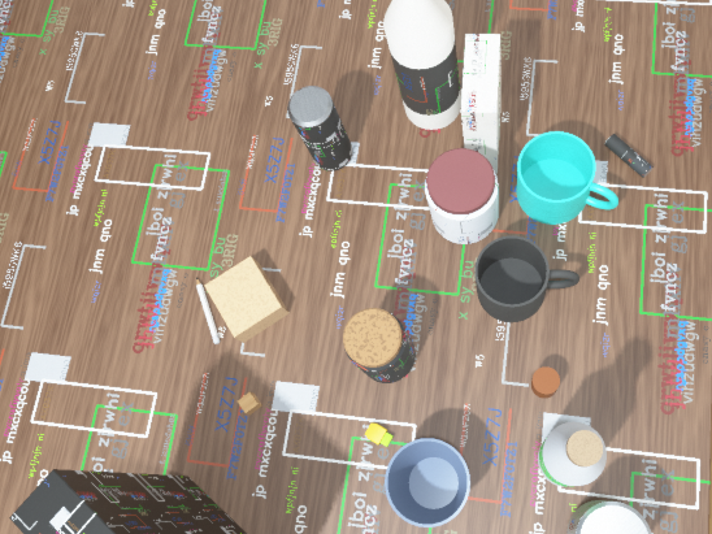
Along the viewing direction, how far away is the bottle at (x=573, y=452)?
A: 92.5 cm B: 135.6 cm C: 43.1 cm D: 63.1 cm
Answer:
D
Estimate how far from the lens the cylinder at (x=545, y=382) is.
A: 40.6 cm B: 83.7 cm C: 172.5 cm D: 355.5 cm
Answer:
B
When you look at this photo, can you tell me which of the two, the box at (x=482, y=95) or the spot at pixel (x=224, y=416), is positioned farther away from the camera that took it?
A: the box at (x=482, y=95) B: the spot at pixel (x=224, y=416)
Answer:
B
How far from the camera would you say the spot at pixel (x=363, y=322) is?
A: 81.2 cm B: 22.3 cm C: 154.8 cm D: 42.6 cm
Answer:
A
I'm checking: the spot at pixel (x=465, y=350) further than 50 cm from the camera?
A: No B: Yes
Answer:
B
How far away does the spot at pixel (x=472, y=522) sit from the point where this was shot?
A: 48.5 cm B: 84.8 cm C: 27.7 cm D: 15.8 cm
Answer:
B
How far is the jar at (x=378, y=344) from me, looking through this camera?
A: 147.3 cm B: 80.2 cm
Answer:
B
Now determine: the spot at pixel (x=634, y=525) or the spot at pixel (x=121, y=455), which is farther from the camera?
A: the spot at pixel (x=634, y=525) B: the spot at pixel (x=121, y=455)
Answer:
B
